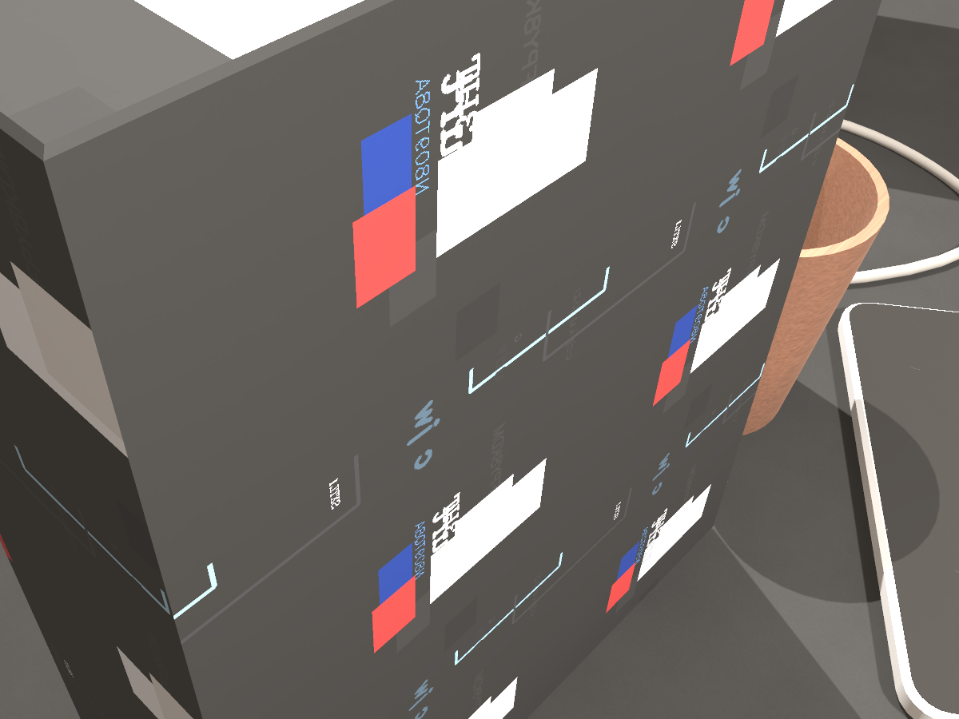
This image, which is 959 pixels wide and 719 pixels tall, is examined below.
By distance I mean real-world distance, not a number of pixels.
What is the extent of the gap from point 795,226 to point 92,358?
0.556ft

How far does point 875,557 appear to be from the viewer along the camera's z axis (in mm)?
313

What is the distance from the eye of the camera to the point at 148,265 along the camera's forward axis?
0.101 metres

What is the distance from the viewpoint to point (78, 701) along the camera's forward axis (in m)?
0.225

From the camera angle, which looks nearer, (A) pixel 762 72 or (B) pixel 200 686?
(B) pixel 200 686

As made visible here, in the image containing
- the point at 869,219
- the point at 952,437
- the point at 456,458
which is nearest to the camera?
the point at 456,458

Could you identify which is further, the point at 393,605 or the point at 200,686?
the point at 393,605

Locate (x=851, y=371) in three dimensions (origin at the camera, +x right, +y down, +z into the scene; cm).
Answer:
(12.0, 0.4, 35.9)

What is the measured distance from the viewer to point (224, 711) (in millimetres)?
155

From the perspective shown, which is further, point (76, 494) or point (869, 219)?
point (869, 219)

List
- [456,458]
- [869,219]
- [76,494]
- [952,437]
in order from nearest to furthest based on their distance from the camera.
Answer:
[76,494] → [456,458] → [869,219] → [952,437]

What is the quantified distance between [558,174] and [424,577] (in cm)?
7.3

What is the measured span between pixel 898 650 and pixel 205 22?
9.93 inches

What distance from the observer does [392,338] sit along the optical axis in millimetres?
138

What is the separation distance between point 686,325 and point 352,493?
0.090 m

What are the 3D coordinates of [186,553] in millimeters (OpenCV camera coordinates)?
(-34, 22, 129)

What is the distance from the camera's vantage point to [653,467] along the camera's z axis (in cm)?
24.8

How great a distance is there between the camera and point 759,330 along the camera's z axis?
10.02 inches

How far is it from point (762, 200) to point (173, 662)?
135 millimetres

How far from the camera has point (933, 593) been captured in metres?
0.298

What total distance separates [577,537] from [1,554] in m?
0.168

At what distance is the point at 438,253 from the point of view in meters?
0.136

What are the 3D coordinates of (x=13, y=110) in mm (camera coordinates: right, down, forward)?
(-38, -20, 90)
